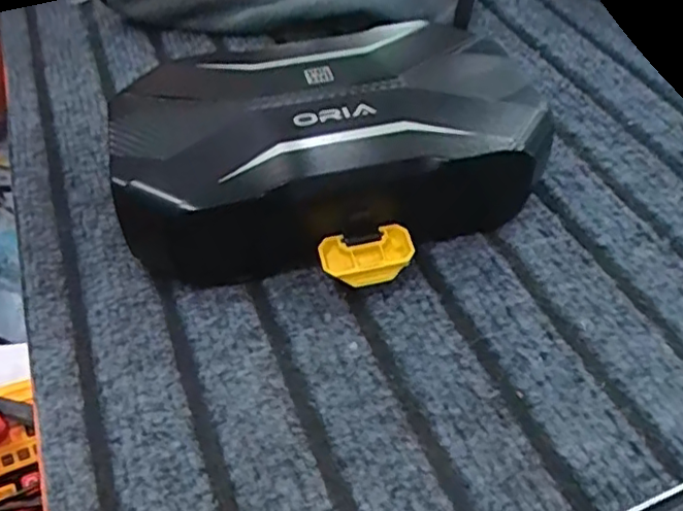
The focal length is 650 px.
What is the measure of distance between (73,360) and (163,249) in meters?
0.054

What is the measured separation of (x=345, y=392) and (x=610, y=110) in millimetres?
221

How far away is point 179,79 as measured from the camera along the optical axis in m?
0.289

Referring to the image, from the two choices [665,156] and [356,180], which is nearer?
[356,180]

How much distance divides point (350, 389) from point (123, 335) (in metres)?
0.092

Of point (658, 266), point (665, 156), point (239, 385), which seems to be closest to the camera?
point (239, 385)

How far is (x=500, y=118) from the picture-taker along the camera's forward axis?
0.276 meters

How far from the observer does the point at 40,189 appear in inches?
12.30

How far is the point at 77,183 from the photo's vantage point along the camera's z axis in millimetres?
314

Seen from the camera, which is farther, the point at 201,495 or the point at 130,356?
the point at 130,356

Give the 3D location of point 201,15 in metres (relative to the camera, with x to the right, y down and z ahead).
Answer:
(-0.086, -0.147, 0.401)

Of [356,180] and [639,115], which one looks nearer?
[356,180]

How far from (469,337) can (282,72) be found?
5.42 inches

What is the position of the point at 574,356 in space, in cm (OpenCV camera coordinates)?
(8.8, 3.8, 24.6)

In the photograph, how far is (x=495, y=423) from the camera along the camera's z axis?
22.9 centimetres

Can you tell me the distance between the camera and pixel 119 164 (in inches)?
10.19

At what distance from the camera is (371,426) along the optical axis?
23.0 centimetres

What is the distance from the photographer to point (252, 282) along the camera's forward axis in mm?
274

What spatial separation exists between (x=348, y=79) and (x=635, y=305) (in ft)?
0.499

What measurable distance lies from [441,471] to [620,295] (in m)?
0.109

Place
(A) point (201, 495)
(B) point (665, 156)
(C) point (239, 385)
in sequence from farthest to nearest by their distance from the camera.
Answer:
1. (B) point (665, 156)
2. (C) point (239, 385)
3. (A) point (201, 495)

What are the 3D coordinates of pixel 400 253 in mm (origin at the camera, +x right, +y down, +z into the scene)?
(24, -1, 263)

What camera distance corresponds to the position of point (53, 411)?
235 mm
